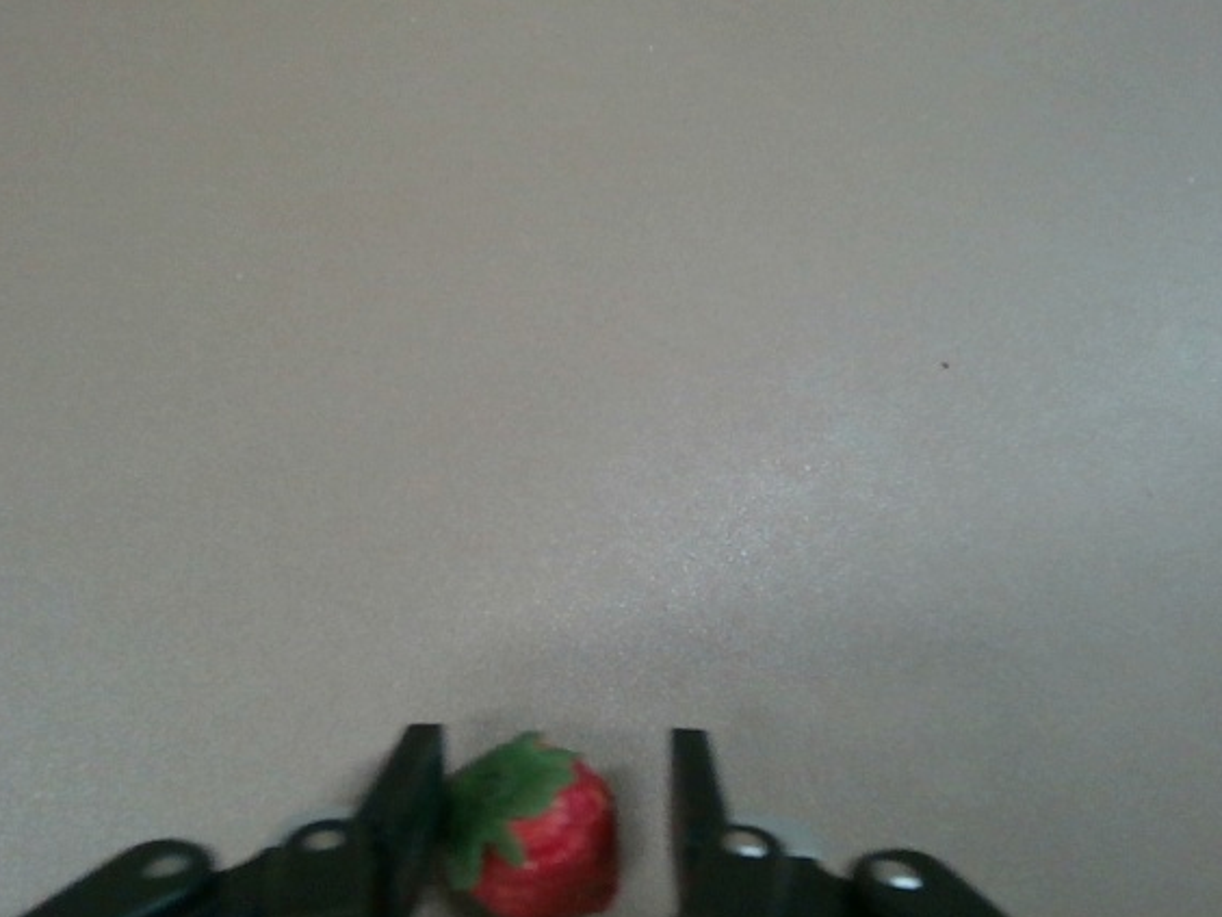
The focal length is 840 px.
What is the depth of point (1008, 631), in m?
0.204
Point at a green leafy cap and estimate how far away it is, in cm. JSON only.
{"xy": [512, 783], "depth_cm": 14.8}
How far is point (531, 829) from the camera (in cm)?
14.3
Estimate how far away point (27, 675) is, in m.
0.155
